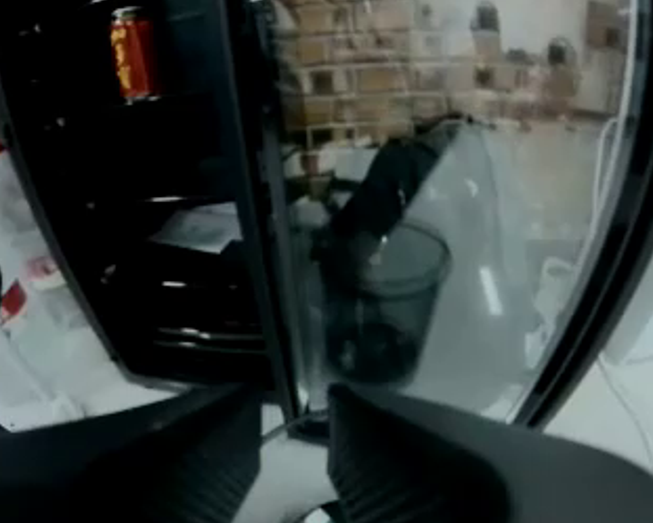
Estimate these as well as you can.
how much farther the spot at pixel x=64, y=402 is than the spot at pixel x=259, y=263	0.256m.
lens-to-spot at pixel x=515, y=156 distance	0.616m.
estimated 3D distance, the spot at pixel x=515, y=156 to the spot at pixel x=3, y=118	0.898m.
the spot at pixel x=553, y=120 z-depth	0.612m.
closer: the spot at pixel x=3, y=118 or the spot at pixel x=301, y=473	The spot at pixel x=3, y=118.
the spot at pixel x=259, y=263 distance from the spot at pixel x=301, y=473	0.388m.
measured depth of the spot at pixel x=427, y=103	0.618m.
